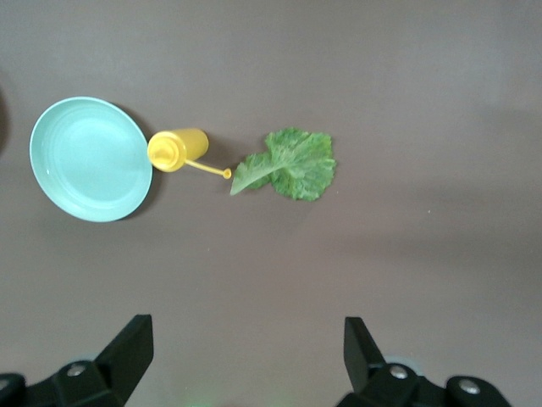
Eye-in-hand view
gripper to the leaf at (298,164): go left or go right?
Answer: right
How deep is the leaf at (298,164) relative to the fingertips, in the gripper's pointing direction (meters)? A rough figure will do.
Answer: 0.36
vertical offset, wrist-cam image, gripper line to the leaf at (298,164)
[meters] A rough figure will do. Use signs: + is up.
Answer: 0.08
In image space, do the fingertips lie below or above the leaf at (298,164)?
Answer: below
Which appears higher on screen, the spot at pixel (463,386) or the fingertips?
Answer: the fingertips
